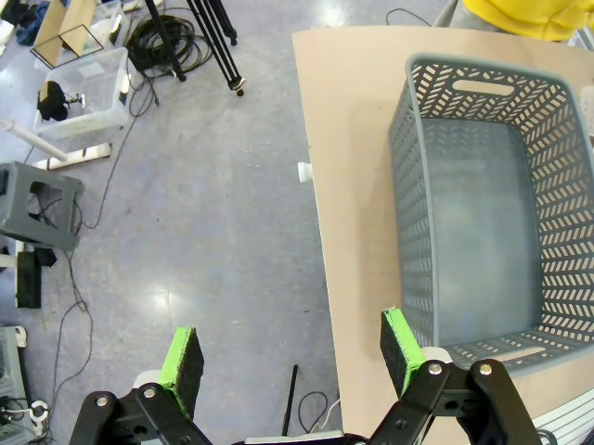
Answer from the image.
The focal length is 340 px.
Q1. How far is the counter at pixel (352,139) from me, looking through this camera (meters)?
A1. 0.40m

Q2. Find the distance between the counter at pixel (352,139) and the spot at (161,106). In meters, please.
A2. 1.27m

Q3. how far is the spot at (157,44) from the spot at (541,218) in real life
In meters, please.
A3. 1.76m

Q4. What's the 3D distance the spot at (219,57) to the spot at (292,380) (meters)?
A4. 1.25m

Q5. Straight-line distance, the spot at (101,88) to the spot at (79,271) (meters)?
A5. 0.91m

